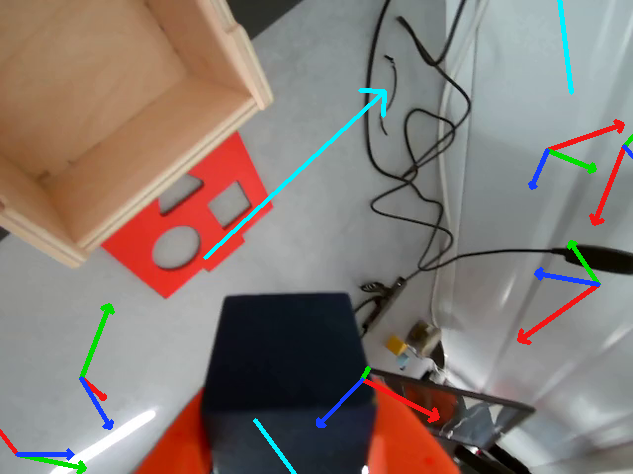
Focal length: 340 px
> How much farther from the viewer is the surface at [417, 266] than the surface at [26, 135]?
Roughly 542 millimeters.
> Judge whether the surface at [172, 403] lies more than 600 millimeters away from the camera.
No.
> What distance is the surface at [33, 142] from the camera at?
Roughly 243 millimeters.
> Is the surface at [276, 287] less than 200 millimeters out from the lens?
No.
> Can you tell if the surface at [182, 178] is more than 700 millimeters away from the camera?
No.
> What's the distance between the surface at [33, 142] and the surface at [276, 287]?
Roughly 316 millimeters.
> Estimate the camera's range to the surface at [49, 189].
Roughly 256 millimeters.
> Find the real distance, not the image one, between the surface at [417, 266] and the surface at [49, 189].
Roughly 686 millimeters.
